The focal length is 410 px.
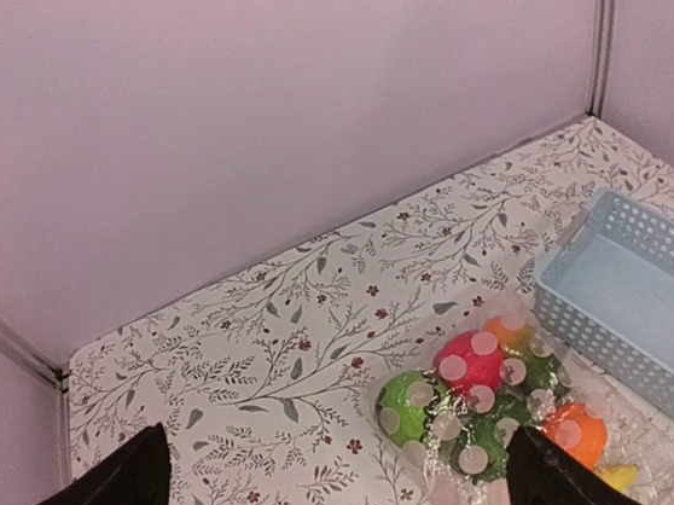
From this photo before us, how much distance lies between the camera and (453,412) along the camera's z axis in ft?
1.177

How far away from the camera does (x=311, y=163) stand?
1.875ft

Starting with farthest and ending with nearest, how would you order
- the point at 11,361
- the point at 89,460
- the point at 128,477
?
1. the point at 11,361
2. the point at 89,460
3. the point at 128,477

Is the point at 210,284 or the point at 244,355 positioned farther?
the point at 210,284

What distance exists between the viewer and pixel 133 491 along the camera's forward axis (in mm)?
76

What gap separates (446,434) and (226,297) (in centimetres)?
38.0

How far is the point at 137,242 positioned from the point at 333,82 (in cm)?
34.5

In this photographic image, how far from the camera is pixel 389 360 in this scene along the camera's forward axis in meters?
0.479

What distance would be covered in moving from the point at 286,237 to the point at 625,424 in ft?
1.749

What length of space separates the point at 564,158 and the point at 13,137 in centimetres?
83.5

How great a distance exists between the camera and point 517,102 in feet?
2.148

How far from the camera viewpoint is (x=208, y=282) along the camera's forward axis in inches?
24.72

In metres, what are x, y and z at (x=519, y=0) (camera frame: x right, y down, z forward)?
(0.289, -0.396, 0.522)

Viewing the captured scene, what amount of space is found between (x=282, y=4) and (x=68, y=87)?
26.2 centimetres

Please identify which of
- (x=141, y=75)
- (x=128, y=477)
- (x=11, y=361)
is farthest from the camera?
(x=11, y=361)

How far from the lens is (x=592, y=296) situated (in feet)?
1.520

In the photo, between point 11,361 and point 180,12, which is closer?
point 180,12

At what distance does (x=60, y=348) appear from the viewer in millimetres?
578

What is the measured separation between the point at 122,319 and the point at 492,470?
1.861 feet

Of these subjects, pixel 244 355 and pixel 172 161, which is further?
pixel 244 355

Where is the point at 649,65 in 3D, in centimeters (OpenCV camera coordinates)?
(59.2, -35.1, 56.8)

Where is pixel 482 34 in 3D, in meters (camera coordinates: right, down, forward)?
(0.222, -0.331, 0.540)

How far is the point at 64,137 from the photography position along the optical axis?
39.7 centimetres
